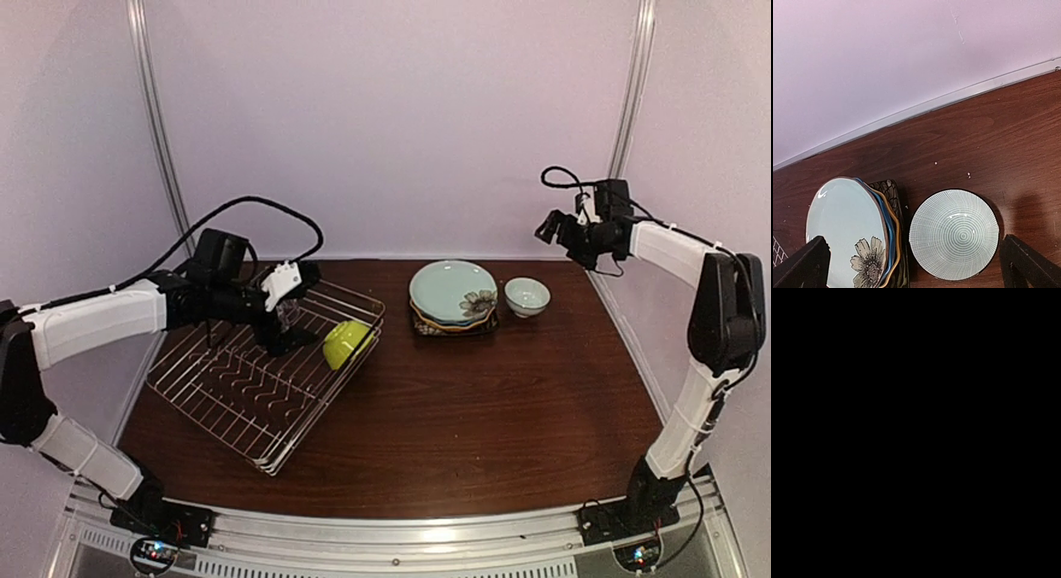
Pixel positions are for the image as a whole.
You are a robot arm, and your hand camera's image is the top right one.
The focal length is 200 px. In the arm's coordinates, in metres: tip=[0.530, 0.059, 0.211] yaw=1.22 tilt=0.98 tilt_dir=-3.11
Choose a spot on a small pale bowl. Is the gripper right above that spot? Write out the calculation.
Small pale bowl: at (955, 234)
Spot straight below the gripper: (979, 239)
Gap right in the picture ≈ -0.033 m
Gap up in the picture ≈ 0.008 m
Picture right, in the arm's axes = (cos(yaw), sin(yaw)) = (cos(1.22), sin(1.22)) = (0.344, 0.939)
Picture up, in the arm's axes = (-sin(yaw), cos(yaw)) = (-0.939, 0.344)
Move = gap right × picture right + gap up × picture up = -0.033 × (0.344, 0.939) + 0.008 × (-0.939, 0.344) = (-0.019, -0.028) m
Target = tip + move = (0.530, 0.059) + (-0.019, -0.028) = (0.511, 0.031) m
Length of the move = √((-0.019)² + (-0.028)²) = 0.034 m
Lined up (within 0.02 m)? 0.034 ≥ 0.02, so no
